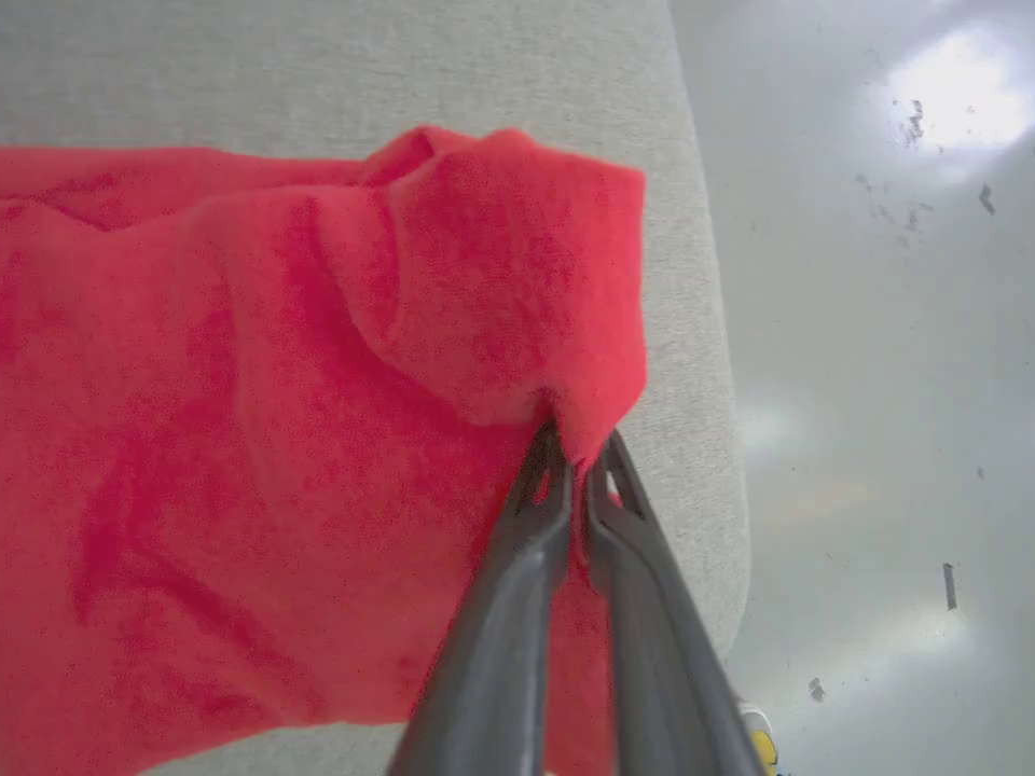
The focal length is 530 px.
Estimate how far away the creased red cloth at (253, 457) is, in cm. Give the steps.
Physical span ≈ 14.2 cm
Opposite edges: (250, 157), (257, 731)
Span in the image = √((257 - 250)² + (731 - 157)²) = 574 px
Distance from the camera = focal length · physical span / span in the image = 530 · 14.2 / 574 = 13.1 cm
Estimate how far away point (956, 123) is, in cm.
103.8
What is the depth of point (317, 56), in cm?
17.8
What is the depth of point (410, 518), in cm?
11.8
